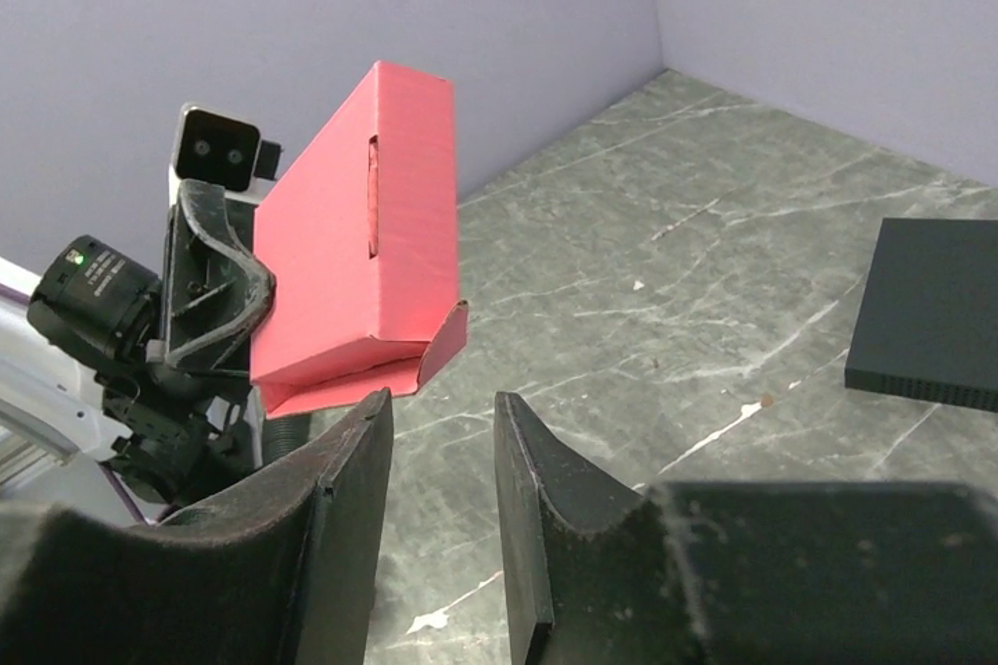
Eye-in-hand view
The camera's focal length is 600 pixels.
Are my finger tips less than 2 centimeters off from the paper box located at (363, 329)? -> no
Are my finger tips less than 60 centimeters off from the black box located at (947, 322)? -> yes
